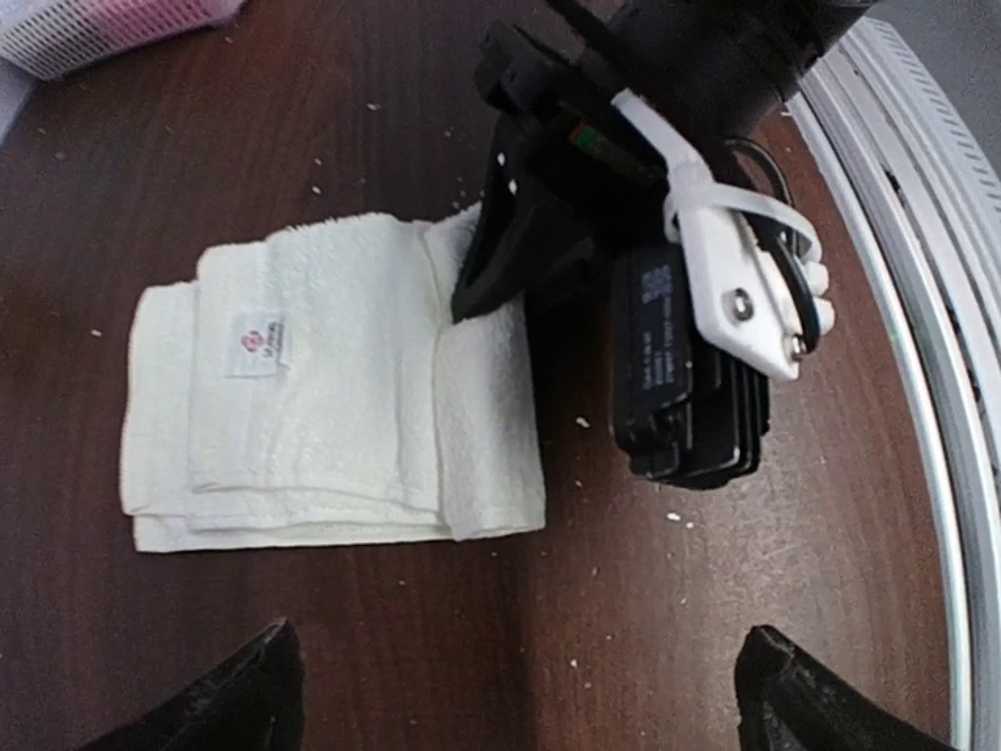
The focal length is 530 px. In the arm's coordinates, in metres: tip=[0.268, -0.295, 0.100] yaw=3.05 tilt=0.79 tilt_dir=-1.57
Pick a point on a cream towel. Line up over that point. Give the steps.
Cream towel: pixel (330, 391)
Spot straight below the gripper: (543, 626)
Error right in the image ≈ -0.079 m
Error up in the image ≈ 0.085 m
Image right, in the arm's axes = (cos(yaw), sin(yaw)) = (cos(3.05), sin(3.05)) = (-0.996, 0.091)
Image up, in the arm's axes = (-sin(yaw), cos(yaw)) = (-0.091, -0.996)
Move = error right * image right + error up * image up = -0.079 * (-0.996, 0.091) + 0.085 * (-0.091, -0.996) = (0.071, -0.092) m
Target = tip + move = (0.268, -0.295) + (0.071, -0.092) = (0.339, -0.387) m
Distance to move = sqrt(0.071^2 + (-0.092)^2) = 0.116 m
Lined up to begin with (within 0.02 m)? 0.116 >= 0.02, so no
